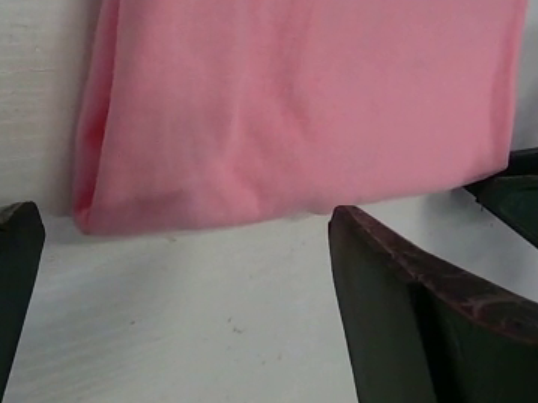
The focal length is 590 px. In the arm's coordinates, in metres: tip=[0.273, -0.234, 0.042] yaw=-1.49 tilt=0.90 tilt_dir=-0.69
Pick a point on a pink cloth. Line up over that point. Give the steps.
Pink cloth: pixel (307, 44)
Going straight down, the gripper lands at: (153, 204)
Error right in the image ~ 0.064 m
Error up in the image ~ 0.037 m
Image right, in the arm's axes = (cos(yaw), sin(yaw)) = (cos(-1.49), sin(-1.49)) = (0.081, -0.997)
Image up, in the arm's axes = (-sin(yaw), cos(yaw)) = (0.997, 0.081)
Move = error right * image right + error up * image up = 0.064 * (0.081, -0.997) + 0.037 * (0.997, 0.081) = (0.042, -0.061) m
Goal = tip + move = (0.273, -0.234) + (0.042, -0.061) = (0.315, -0.295) m
Length of the move = sqrt(0.042**2 + (-0.061)**2) = 0.074 m
Already lined up (within 0.02 m)? 0.074 >= 0.02, so no
